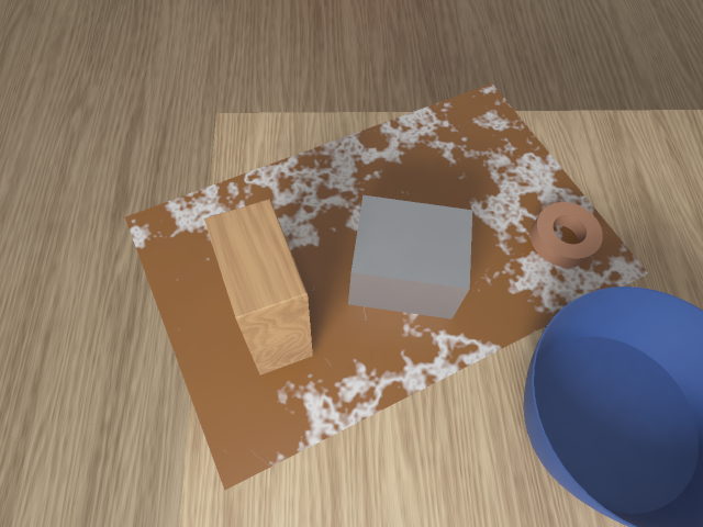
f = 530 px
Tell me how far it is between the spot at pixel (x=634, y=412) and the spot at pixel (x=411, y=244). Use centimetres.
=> 23.2
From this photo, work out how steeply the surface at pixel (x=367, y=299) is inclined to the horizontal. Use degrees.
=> 90
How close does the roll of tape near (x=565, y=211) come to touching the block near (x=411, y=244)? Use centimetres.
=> 7.6
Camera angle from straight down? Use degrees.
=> 27
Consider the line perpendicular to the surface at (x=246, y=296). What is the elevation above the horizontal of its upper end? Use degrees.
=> 90
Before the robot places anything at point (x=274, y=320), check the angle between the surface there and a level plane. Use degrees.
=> 90
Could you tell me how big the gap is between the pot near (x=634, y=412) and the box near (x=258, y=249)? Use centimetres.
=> 16.4
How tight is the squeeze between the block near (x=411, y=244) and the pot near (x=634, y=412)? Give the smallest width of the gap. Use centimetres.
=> 6.3
